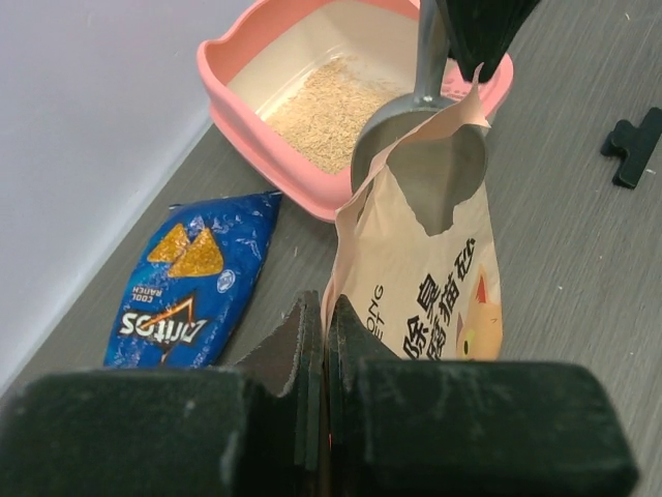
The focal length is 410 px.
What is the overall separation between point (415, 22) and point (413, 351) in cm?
45.2

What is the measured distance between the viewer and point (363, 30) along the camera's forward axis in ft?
1.972

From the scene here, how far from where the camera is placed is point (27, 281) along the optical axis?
0.576 metres

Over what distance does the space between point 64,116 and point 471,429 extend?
0.656 meters

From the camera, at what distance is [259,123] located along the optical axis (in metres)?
0.443

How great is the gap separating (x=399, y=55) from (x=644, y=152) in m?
0.333

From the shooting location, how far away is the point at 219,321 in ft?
1.478

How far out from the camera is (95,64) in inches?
21.45

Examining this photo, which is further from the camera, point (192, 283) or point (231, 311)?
point (192, 283)

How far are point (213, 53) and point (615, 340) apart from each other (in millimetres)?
558

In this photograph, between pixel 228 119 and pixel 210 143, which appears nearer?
pixel 228 119

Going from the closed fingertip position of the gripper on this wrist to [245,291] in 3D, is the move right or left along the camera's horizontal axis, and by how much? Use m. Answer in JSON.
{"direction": "left", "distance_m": 0.098}

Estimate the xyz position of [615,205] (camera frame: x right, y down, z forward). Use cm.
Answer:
(28.9, -4.6, 40.8)

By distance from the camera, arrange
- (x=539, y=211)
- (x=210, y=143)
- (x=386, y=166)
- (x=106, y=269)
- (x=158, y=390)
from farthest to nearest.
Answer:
(x=210, y=143)
(x=106, y=269)
(x=539, y=211)
(x=386, y=166)
(x=158, y=390)

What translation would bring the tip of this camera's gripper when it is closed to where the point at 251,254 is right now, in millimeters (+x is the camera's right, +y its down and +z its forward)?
(-95, -14, 348)

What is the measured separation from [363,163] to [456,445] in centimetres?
22.2

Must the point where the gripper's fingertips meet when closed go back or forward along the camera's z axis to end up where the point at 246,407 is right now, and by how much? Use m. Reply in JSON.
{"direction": "back", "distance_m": 0.111}

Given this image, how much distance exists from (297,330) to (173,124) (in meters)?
0.664

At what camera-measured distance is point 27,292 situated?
0.582 meters

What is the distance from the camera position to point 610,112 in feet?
1.497

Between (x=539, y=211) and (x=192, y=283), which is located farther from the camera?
(x=192, y=283)

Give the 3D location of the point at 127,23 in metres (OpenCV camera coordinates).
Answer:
(-0.284, -0.316, 0.557)

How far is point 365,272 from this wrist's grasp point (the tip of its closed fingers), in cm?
2.4

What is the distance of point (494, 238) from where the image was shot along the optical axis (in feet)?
1.421

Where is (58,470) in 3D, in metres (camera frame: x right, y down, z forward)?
(-0.020, 0.016, 0.030)

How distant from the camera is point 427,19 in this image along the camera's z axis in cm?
18.6

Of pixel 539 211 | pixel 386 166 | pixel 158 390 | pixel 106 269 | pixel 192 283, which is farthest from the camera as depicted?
pixel 106 269
